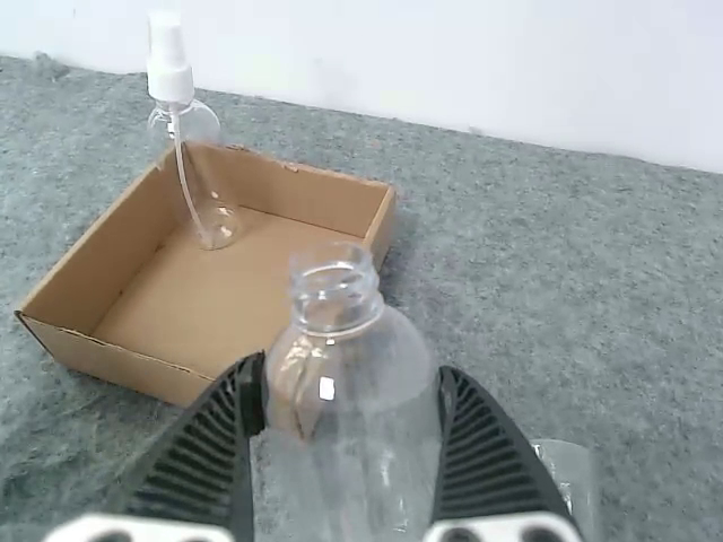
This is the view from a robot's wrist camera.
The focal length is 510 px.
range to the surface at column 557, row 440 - 314 millimetres
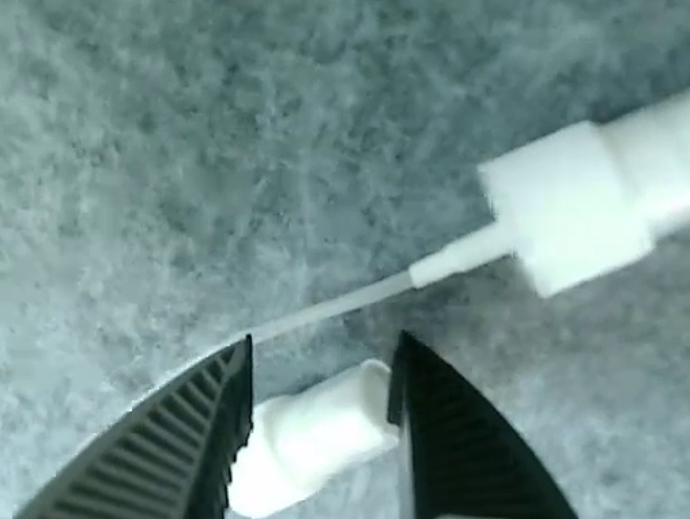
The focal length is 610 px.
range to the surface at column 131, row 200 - 125 millimetres
